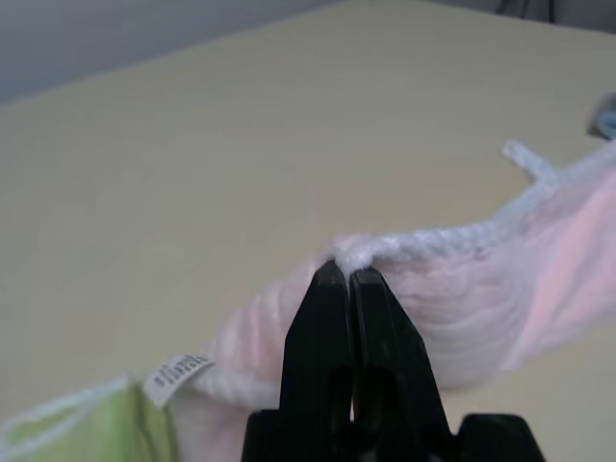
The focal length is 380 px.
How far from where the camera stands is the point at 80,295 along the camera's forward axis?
13.11 inches

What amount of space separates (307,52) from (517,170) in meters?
0.445

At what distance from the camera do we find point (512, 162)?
1.387ft

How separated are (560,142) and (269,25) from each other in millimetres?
638

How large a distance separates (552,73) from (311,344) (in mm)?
673

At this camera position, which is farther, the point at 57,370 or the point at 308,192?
the point at 308,192

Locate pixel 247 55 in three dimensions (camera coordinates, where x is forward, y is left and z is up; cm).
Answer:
(69.2, 11.0, 32.9)

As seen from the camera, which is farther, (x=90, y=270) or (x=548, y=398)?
(x=90, y=270)

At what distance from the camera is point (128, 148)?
1.645 ft

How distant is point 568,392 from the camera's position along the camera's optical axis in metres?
0.232

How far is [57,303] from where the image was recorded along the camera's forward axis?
0.328 metres

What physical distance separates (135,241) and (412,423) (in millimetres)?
367

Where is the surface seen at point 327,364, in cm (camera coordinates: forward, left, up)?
(7.5, -0.4, -2.5)

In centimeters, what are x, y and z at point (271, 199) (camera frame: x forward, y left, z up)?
(40.7, 3.8, 3.8)

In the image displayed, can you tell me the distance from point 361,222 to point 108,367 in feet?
0.804

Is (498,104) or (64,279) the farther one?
(498,104)

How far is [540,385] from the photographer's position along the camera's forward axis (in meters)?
0.234

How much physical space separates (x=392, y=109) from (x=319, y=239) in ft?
0.878

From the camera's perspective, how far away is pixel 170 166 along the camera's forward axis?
18.29 inches

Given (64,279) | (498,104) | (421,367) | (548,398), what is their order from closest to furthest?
(421,367)
(548,398)
(64,279)
(498,104)

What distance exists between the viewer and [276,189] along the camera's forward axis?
420 mm

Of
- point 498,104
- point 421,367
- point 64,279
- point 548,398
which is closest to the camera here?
point 421,367

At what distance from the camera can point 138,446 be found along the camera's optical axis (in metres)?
0.191
